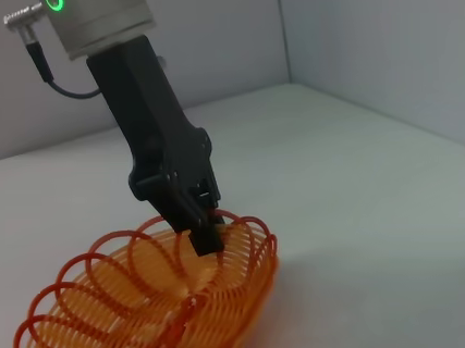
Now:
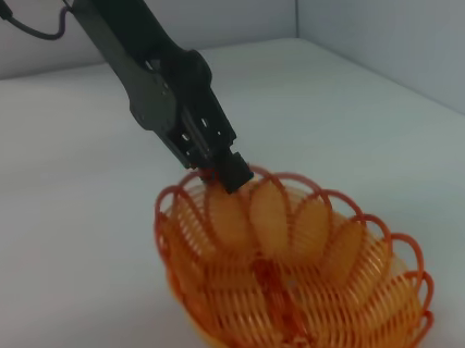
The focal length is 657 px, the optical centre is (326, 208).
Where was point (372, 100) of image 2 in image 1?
[367, 136]
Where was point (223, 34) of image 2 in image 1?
[219, 87]
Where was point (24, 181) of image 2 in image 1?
[43, 252]
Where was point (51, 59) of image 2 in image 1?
[58, 130]
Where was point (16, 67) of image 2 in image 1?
[26, 142]
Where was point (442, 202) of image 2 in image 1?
[440, 230]
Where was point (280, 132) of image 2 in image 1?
[280, 177]
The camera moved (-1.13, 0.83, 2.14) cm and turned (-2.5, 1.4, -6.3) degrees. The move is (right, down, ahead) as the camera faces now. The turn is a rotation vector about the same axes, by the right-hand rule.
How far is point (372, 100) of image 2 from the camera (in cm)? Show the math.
In image 1: (367, 136)
Lens distortion: small
Corrected for the turn = (367, 136) rotated by (2.5, -1.4, 6.3) degrees = (360, 111)
Shift in x = 360 − 372 = -12 px
Pixels from centre = 360 − 326 = 34 px
Depth = (focal length × move right − pixels from centre × move ahead) / shift = (657 × (-1.13) − 34 × 2.14) / (-12) = (-742.41 − 72.76) / (-12) = -815.17 / (-12) = 67.9 cm
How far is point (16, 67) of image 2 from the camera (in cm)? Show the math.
In image 1: (26, 142)
Lens distortion: too large to triangulate
Estimated depth ≈ 74.5 cm
